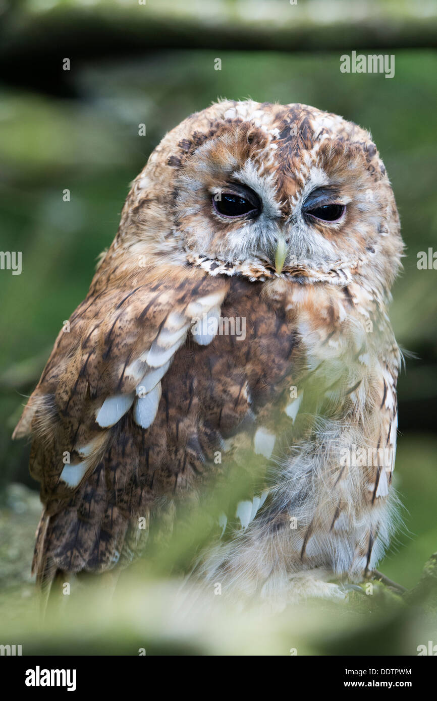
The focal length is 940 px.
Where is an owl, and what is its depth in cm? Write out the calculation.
Location: (231, 363)
Edges: (193, 577), (298, 104)
Size in pixels = sqrt((298 - 193)^2 + (577 - 104)^2) = 485 px
Physical size: about 25.0 cm
Depth = focal length * physical size / size in pixels = 940 * 25.0 / 485 = 48.5 cm
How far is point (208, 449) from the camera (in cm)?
46.3
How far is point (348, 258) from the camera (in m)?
0.51
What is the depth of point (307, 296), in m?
0.49
